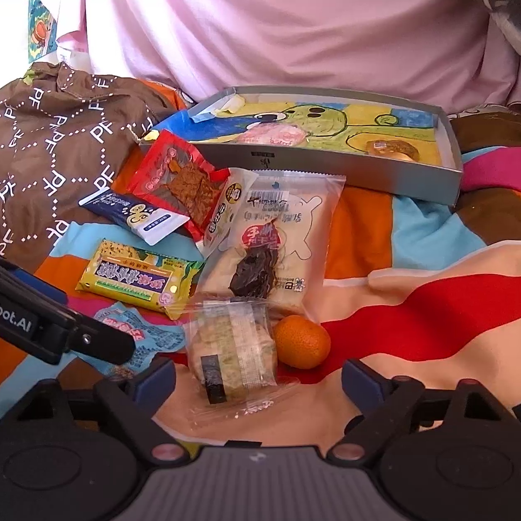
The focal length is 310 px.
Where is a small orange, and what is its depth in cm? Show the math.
Position in the image: (302, 341)
Edge pixels: (273, 330), (326, 356)
Span in pixels = √((326 - 273)² + (356 - 330)²) = 59 px
Physical span ≈ 3.5 cm
Distance = focal length · physical span / span in pixels = 310 · 3.5 / 59 = 18.4 cm
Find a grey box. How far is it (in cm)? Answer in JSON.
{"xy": [418, 180], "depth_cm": 22.2}
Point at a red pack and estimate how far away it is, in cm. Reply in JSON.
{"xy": [173, 177], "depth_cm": 29.1}
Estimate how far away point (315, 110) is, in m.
0.410
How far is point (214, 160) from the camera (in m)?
0.294
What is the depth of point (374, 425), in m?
0.066
